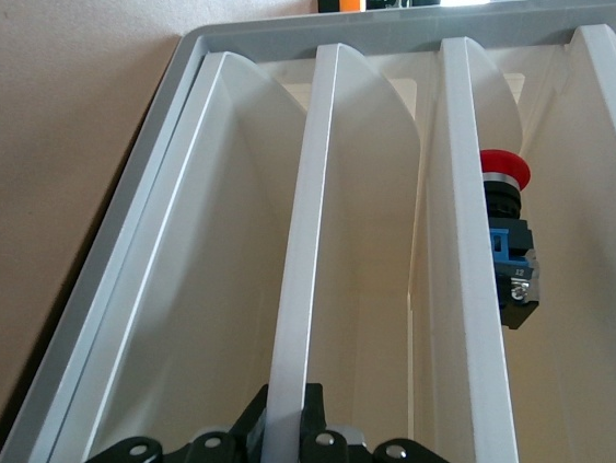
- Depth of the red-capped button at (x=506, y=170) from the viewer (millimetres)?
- 194 mm.
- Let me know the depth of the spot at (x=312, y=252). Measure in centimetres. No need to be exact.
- 16 cm.
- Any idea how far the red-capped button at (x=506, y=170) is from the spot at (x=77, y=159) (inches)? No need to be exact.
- 7 in.
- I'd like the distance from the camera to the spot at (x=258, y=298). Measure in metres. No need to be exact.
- 0.31 m.
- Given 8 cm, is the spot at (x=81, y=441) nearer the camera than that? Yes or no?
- No.
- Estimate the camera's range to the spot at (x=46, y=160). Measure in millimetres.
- 154 mm.
